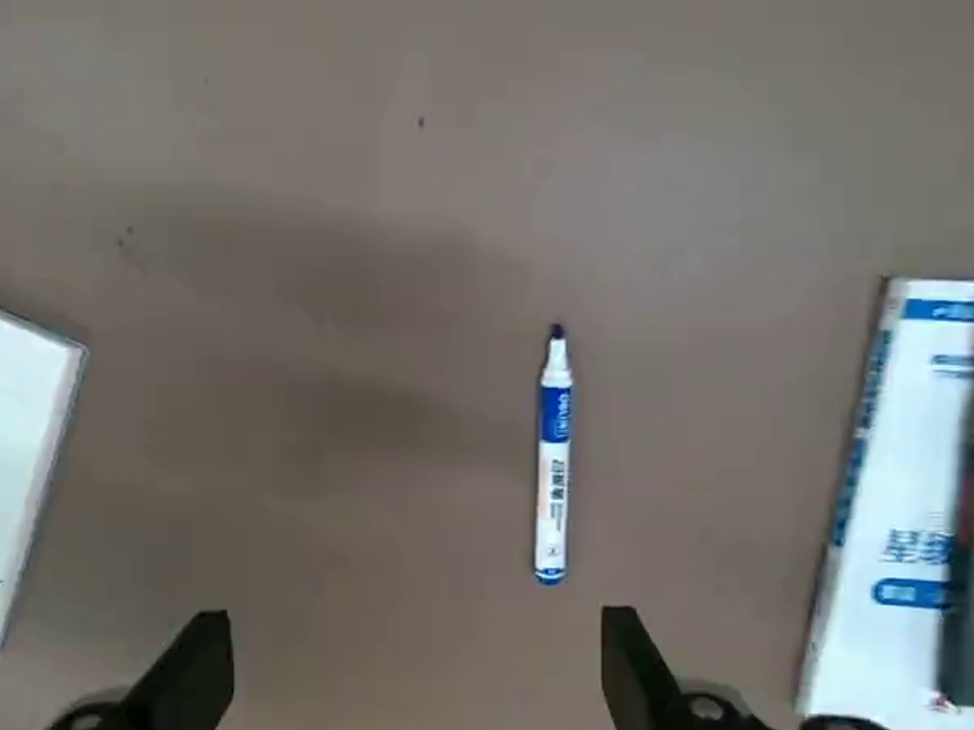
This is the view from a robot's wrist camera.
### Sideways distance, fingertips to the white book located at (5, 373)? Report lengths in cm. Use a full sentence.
The lateral offset of the white book located at (5, 373) from the gripper fingertips is 23.0 cm left.

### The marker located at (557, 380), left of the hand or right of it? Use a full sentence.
Aligning the TCP with the marker requires a shift to the right.

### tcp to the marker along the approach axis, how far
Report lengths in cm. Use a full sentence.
The gripper's remaining advance to be level with the marker is 15.9 cm.

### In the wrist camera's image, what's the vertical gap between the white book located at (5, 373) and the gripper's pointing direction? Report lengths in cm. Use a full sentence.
On the wrist cam picture, the white book located at (5, 373) is away from where the fingers aim, vertically, by 4.4 cm up.

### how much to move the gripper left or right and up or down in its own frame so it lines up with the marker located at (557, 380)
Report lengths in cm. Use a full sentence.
The in-plane displacement from the gripper axis to the marker located at (557, 380) amounts to 5.7 cm right and 4.2 cm up.

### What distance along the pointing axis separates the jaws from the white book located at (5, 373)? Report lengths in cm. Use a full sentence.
Along where the gripper points, the separation between its tips and the white book located at (5, 373) is 17.8 cm.

